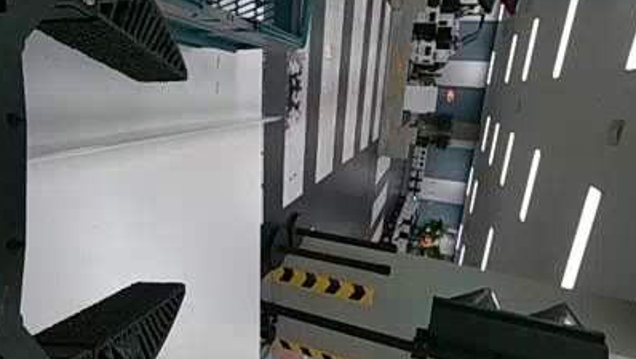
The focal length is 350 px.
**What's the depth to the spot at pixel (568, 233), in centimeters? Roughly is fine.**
408 centimeters

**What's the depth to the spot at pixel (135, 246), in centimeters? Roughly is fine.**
42 centimeters

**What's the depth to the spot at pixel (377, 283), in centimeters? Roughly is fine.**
270 centimeters

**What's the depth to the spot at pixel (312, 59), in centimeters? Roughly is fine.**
288 centimeters

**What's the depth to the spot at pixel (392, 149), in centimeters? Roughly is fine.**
673 centimeters

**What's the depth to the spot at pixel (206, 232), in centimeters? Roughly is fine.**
55 centimeters

